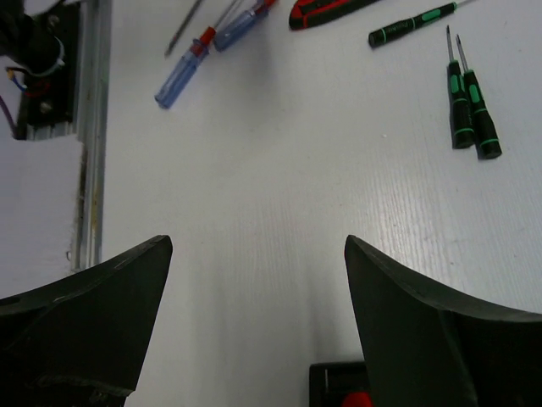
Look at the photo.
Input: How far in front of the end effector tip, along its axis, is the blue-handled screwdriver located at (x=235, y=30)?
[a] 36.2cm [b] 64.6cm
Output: a
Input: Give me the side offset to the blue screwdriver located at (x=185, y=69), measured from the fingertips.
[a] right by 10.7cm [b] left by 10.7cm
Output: b
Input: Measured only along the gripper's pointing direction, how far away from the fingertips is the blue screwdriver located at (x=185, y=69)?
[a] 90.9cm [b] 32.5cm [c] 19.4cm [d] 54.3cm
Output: b
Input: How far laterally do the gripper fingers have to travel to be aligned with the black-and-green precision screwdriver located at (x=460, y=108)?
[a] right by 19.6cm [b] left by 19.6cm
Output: a
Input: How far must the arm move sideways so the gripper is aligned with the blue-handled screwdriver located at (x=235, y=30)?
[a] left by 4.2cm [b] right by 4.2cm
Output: a
